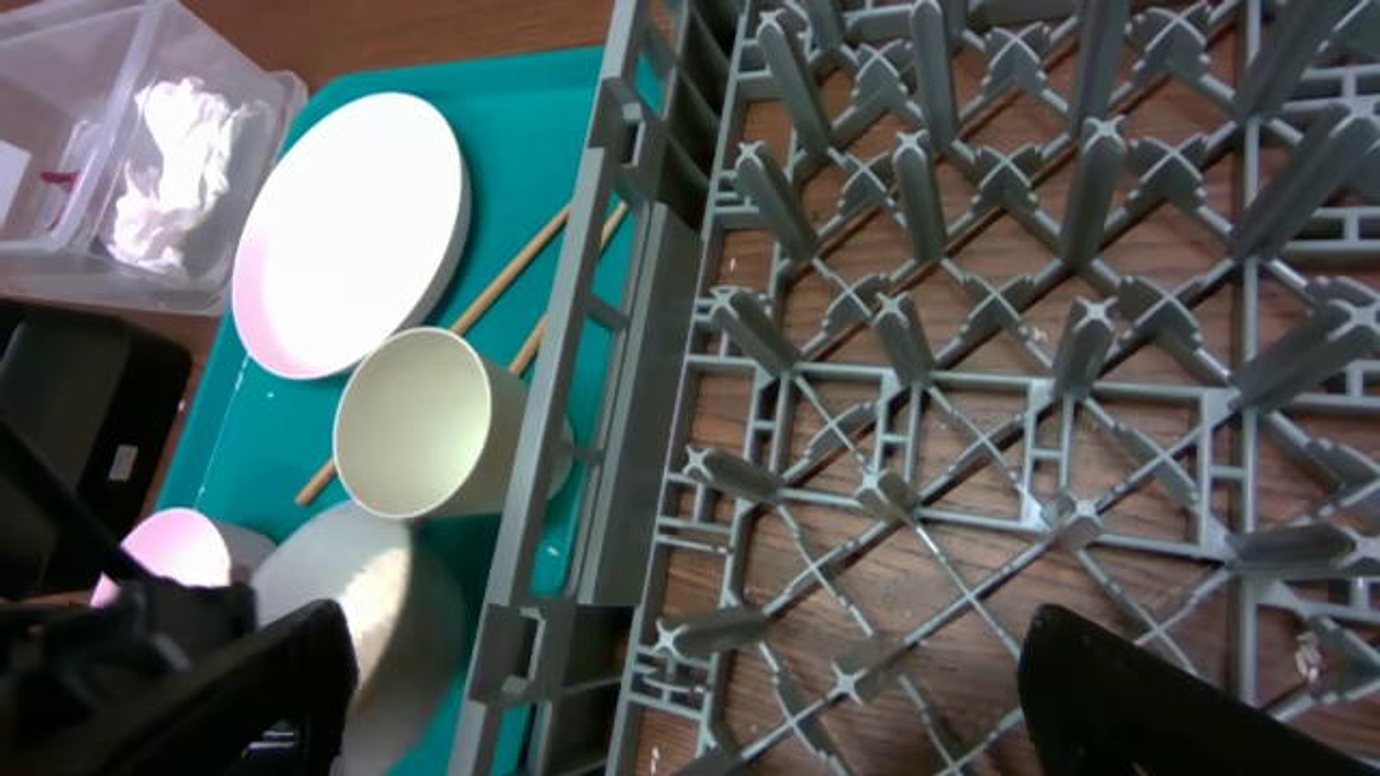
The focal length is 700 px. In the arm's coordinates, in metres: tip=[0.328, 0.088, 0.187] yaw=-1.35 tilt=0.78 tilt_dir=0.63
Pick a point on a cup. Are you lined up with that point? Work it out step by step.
Cup: at (434, 402)
Where the gripper would land if lowered vertically: (871, 604)
Gap right in the picture ≈ -0.163 m
Gap up in the picture ≈ 0.079 m
Picture right, in the arm's axes = (cos(yaw), sin(yaw)) = (cos(-1.35), sin(-1.35)) = (0.219, -0.976)
Picture up, in the arm's axes = (-sin(yaw), cos(yaw)) = (0.976, 0.219)
Move = gap right · picture right + gap up · picture up = -0.163 · (0.219, -0.976) + 0.079 · (0.976, 0.219) = (0.041, 0.176) m
New position = tip + move = (0.328, 0.088) + (0.041, 0.176) = (0.369, 0.264) m
Length of the move = √(0.041² + 0.176²) = 0.181 m
Lined up (within 0.02 m)? 0.181 ≥ 0.02, so no
